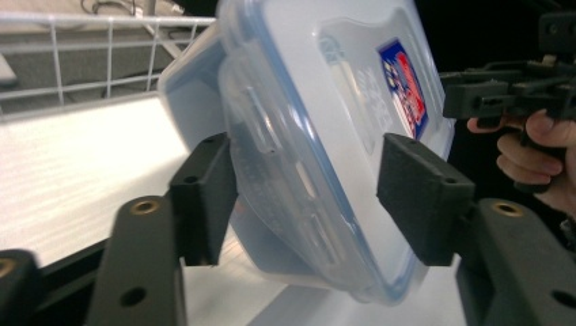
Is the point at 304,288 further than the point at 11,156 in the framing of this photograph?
Yes

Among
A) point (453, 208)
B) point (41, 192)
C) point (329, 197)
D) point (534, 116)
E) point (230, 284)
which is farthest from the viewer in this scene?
point (230, 284)

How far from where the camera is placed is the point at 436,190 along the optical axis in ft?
0.258

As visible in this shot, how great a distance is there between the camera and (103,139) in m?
0.160

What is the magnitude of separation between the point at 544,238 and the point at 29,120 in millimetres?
209

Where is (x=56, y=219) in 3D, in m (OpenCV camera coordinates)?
(-0.100, 0.024, 0.126)

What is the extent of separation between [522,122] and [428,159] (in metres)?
0.218

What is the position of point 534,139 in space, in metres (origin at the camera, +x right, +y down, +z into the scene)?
(0.175, -0.017, 0.208)

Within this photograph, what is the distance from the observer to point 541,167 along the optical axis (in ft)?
0.777

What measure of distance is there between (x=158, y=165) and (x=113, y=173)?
0.073 feet

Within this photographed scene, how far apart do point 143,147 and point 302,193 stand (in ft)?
0.348

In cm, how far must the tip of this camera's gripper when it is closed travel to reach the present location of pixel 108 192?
10.3

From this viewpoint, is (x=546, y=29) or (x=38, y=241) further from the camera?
(x=546, y=29)

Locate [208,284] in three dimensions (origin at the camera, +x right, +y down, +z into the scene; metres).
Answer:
(-0.085, 0.130, 0.315)

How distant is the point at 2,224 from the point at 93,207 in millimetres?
31

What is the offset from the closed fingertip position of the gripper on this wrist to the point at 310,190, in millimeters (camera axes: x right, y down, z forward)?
(-2, 8, -3)

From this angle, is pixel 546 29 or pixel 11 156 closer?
pixel 11 156

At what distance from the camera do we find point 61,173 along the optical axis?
0.139 meters

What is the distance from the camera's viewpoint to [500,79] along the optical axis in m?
0.244

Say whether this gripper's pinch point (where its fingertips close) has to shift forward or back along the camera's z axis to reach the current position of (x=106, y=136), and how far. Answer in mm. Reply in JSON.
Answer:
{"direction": "forward", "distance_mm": 50}

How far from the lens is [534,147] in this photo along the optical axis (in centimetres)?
23.7

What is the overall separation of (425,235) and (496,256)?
2.3 centimetres

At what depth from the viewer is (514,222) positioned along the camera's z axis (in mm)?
68

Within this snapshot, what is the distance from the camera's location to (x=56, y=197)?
0.131 meters

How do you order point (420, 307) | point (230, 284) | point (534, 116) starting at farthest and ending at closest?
1. point (420, 307)
2. point (230, 284)
3. point (534, 116)

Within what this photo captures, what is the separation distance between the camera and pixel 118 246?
0.060m

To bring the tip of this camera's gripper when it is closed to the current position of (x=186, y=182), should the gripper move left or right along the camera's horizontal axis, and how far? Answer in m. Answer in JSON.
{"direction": "left", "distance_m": 0.037}
